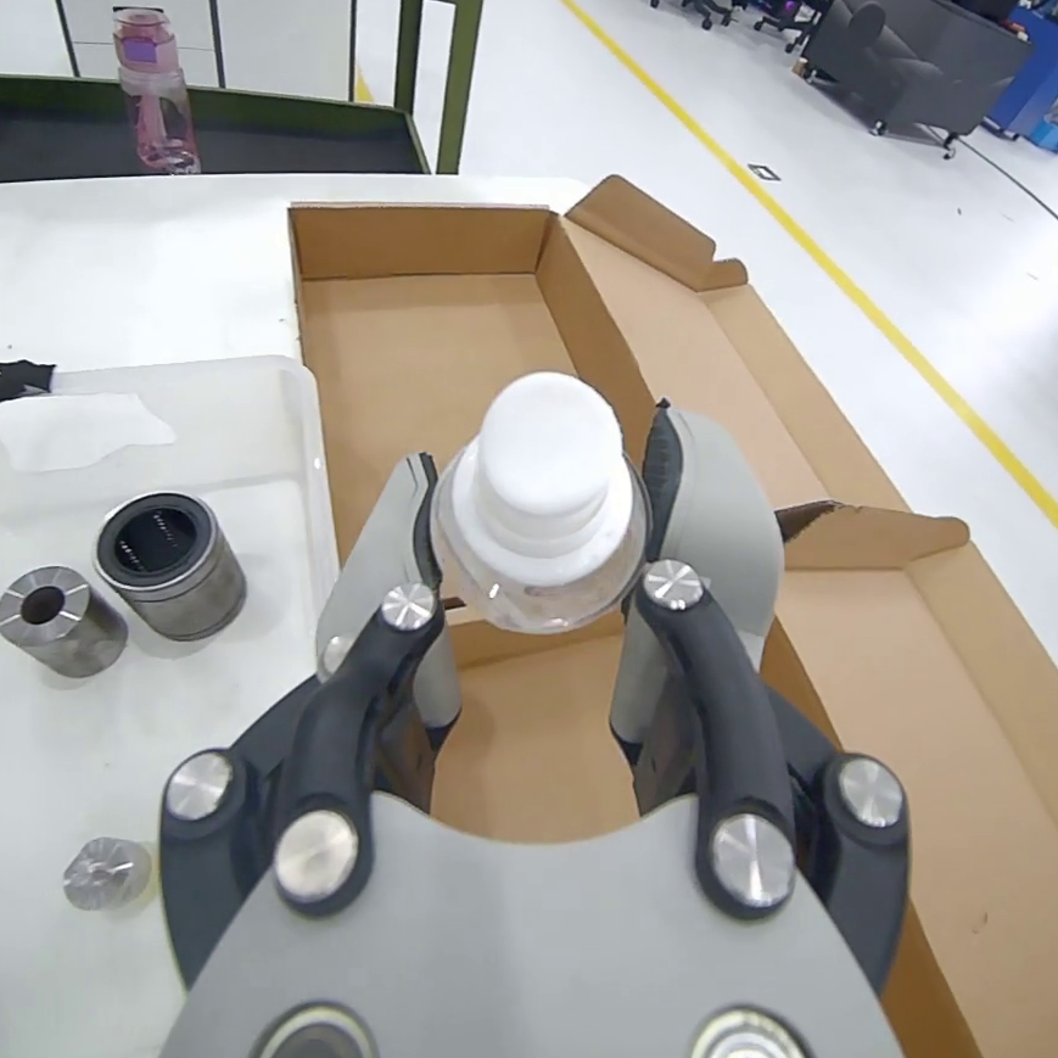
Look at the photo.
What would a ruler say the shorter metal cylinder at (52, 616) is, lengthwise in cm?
6.0 centimeters

